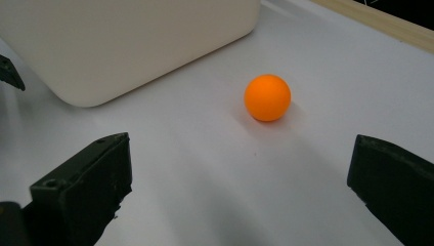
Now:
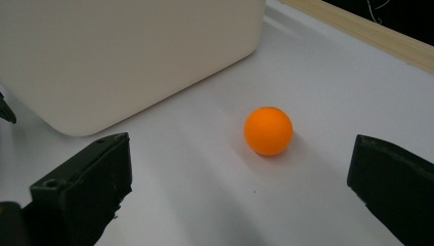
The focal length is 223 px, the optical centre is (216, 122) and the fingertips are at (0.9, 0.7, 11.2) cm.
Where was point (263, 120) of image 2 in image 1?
[263, 86]
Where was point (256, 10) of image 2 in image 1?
out of view
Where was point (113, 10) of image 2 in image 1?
out of view
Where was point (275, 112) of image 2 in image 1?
[275, 79]
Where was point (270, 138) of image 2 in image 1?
[269, 103]
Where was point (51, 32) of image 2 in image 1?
out of view
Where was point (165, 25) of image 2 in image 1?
out of view
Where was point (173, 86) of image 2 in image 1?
[175, 60]
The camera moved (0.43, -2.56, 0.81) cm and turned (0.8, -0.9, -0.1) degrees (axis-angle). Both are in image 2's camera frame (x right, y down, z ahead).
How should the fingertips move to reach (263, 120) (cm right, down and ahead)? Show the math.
Same point in image 1: (263, 86)
Lens distortion: small
Without the rotation = (263, 86) rotated by (-0.8, 0.9, 0.1) degrees = (267, 89)
Parallax in y = 89 - 120 = -31 px
Pixels from centre = 89 - 122 = -33 px
Depth = (focal length * move down - pixels from centre * move ahead) / parallax = (223 * (-2.56) - (-33) * 0.81) / (-31) = (-570.88 - (-26.73)) / (-31) = -544.15 / (-31) = 17.6 cm
Right of the camera = (x - centre x) * depth / focal length = (263 - 216) * 17.6 / 223 = 3.7 cm
Down from the camera = (y - centre y) * depth / focal length = (120 - 122) * 17.6 / 223 = -0.2 cm
From the fingertips = (right, down, depth) - fingertips = (3.7, -0.2, 17.6) - (0.9, 0.7, 11.2) = (2.8, -0.9, 6.4) cm
Is that point where the fingertips would close? no
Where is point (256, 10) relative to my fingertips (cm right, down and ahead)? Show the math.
Same point in image 1: out of view, so can't triangulate
Depth by eye ~ 22.3 cm
Right of the camera = (x - centre x) * depth / focal length = (256 - 216) * 22.3 / 223 = 4.0 cm
Down from the camera = (y - centre y) * depth / focal length = (10 - 122) * 22.3 / 223 = -11.2 cm
From the fingertips = (right, down, depth) - fingertips = (4.0, -11.2, 22.3) - (0.9, 0.7, 11.2) = (3.1, -11.9, 11.1) cm
Is that point where the fingertips would close? no
